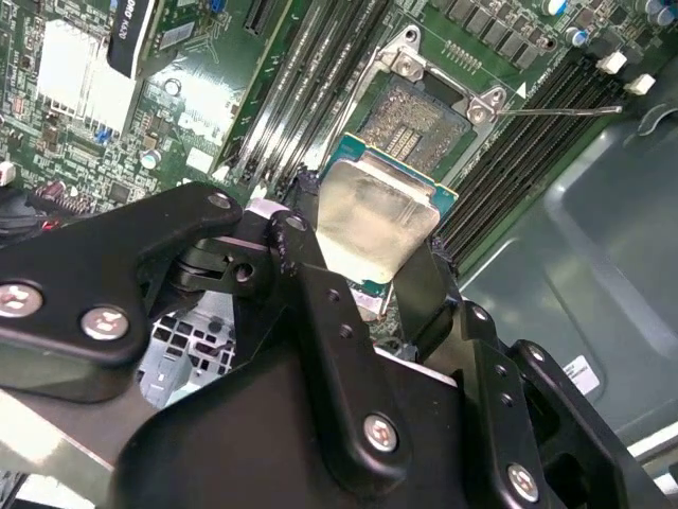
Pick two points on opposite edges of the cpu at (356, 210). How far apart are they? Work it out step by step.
Physical span ≈ 4.2 cm
Edge pixels: (319, 188), (417, 247)
Span in pixels = √((417 - 319)² + (247 - 188)²) = 114 px
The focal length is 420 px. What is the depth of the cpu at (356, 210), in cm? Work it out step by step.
Distance = focal length · physical span / span in pixels = 420 · 4.2 / 114 = 15.5 cm
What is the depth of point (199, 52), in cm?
21.0
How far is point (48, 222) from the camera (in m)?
0.260
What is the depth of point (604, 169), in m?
0.225
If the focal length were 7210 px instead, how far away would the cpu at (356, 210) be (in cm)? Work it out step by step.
Distance = focal length · physical span / span in pixels = 7210 · 4.2 / 114 = 265.6 cm
